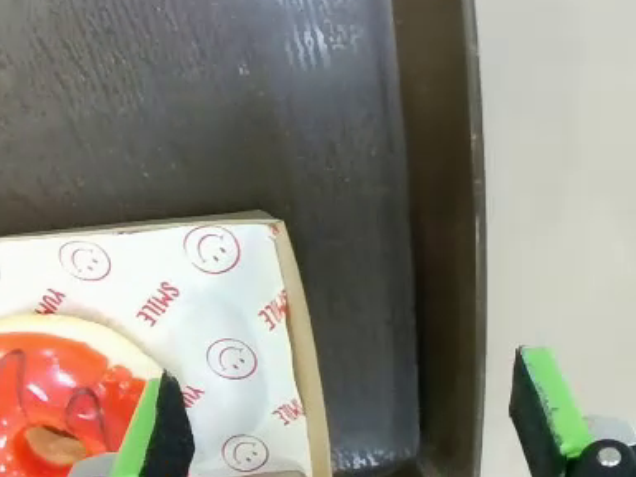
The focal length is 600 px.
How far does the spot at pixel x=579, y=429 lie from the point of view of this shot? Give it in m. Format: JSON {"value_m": 0.109}
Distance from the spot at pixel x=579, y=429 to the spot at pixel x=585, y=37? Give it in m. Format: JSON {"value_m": 0.365}
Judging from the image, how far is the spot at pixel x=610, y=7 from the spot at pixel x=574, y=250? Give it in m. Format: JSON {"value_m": 0.191}
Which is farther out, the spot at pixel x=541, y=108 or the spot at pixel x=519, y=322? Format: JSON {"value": "spot at pixel x=519, y=322"}
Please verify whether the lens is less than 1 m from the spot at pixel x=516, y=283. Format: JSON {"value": true}
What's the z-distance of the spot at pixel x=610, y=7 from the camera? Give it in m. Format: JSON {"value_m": 0.382}
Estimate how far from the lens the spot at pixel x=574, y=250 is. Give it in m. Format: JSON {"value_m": 0.452}
